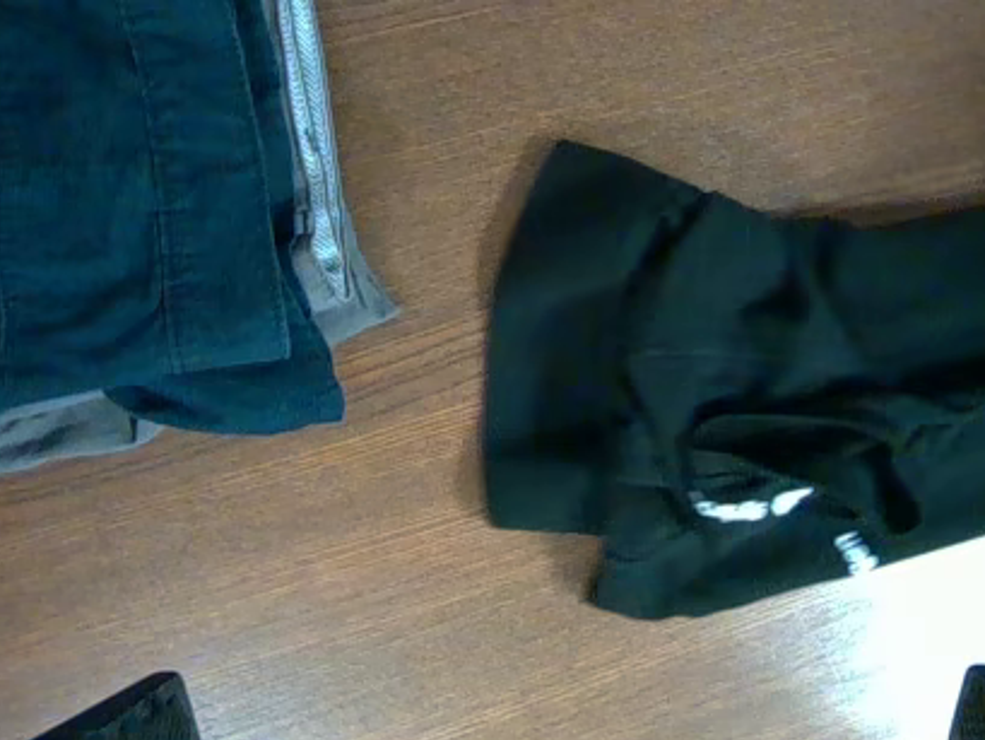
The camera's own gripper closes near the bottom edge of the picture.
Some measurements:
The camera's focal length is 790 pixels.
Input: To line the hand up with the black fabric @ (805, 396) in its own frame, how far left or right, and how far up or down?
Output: 11.3 cm to the right; 8.4 cm down
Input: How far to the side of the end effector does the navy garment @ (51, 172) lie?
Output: 19.2 cm to the left
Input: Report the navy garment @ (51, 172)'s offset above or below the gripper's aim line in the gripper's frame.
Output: 3.4 cm up
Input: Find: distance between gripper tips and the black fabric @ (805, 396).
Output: roughly 32.3 cm
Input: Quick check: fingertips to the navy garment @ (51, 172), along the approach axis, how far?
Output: roughly 22.4 cm
